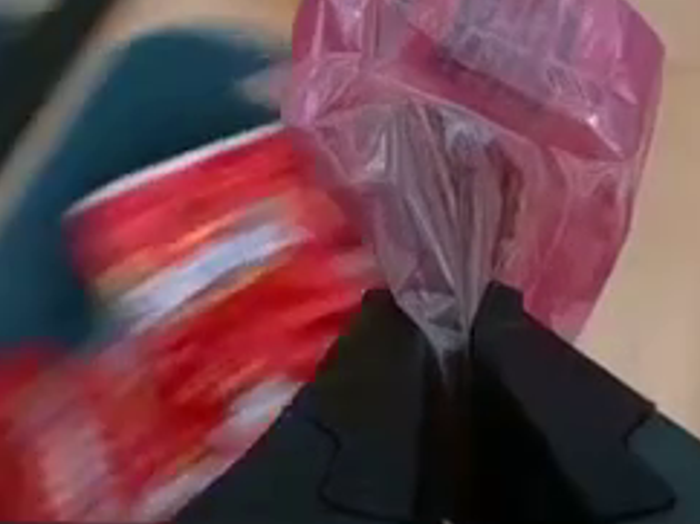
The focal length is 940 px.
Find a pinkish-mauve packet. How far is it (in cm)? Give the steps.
Pixel: (472, 59)
Endpoints: (292, 55), (633, 208)
Apparent size = √((633 - 292)² + (208 - 55)²) = 374 px
Real size ≈ 4.3 cm
Distance from the camera = focal length × real size / apparent size = 940 × 4.3 / 374 = 10.8 cm
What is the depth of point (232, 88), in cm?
36.8
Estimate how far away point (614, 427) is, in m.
0.07
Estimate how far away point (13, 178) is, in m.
0.40
